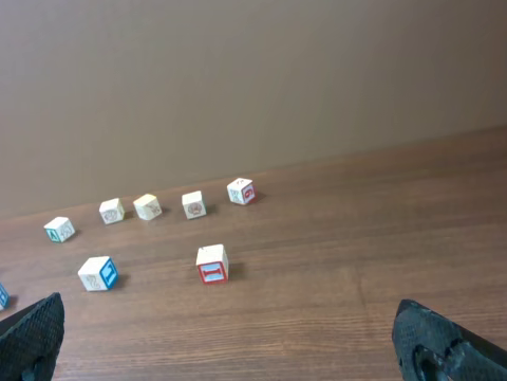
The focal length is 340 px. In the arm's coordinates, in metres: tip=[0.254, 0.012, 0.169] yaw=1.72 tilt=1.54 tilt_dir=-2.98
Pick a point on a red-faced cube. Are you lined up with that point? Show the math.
Red-faced cube: at (240, 188)
Going straight down, the gripper lands: below the image
Error right in the image ≈ -0.023 m
Error up in the image ≈ 0.397 m
Image right, in the arm's axes = (cos(yaw), sin(yaw)) = (cos(1.72), sin(1.72)) = (-0.149, 0.989)
Image up, in the arm's axes = (-sin(yaw), cos(yaw)) = (-0.989, -0.149)
Move = error right · image right + error up · image up = -0.023 · (-0.149, 0.989) + 0.397 · (-0.989, -0.149) = (-0.389, -0.082) m
New position = tip + move = (0.254, 0.012) + (-0.389, -0.082) = (-0.135, -0.070) m
Distance to move = √((-0.389)² + (-0.082)²) = 0.398 m
Lined up (within 0.02 m)? 0.398 ≥ 0.02, so no
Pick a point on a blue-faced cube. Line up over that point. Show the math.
Blue-faced cube: at (99, 274)
Going straight down, the gripper lands: below the image
Error right in the image ≈ -0.198 m
Error up in the image ≈ 0.249 m
Image right, in the arm's axes = (cos(yaw), sin(yaw)) = (cos(1.72), sin(1.72)) = (-0.149, 0.989)
Image up, in the arm's axes = (-sin(yaw), cos(yaw)) = (-0.989, -0.149)
Move = error right · image right + error up · image up = -0.198 · (-0.149, 0.989) + 0.249 · (-0.989, -0.149) = (-0.217, -0.233) m
New position = tip + move = (0.254, 0.012) + (-0.217, -0.233) = (0.037, -0.221) m
Distance to move = √((-0.217)² + (-0.233)²) = 0.318 m
Lined up to begin with (within 0.02 m)? 0.318 ≥ 0.02, so no
